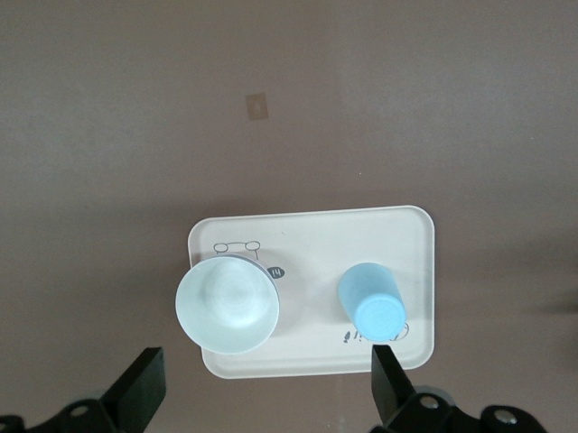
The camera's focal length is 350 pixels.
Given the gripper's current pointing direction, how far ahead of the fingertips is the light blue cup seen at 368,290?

0.215 metres

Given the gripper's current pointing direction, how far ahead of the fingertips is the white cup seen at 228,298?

0.275 metres

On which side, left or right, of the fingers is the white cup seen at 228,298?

Left

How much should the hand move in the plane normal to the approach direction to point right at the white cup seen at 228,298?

Left 0.071 metres, then down 0.061 metres

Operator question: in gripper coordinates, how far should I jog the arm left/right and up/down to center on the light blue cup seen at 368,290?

Right 0.093 metres, then down 0.034 metres

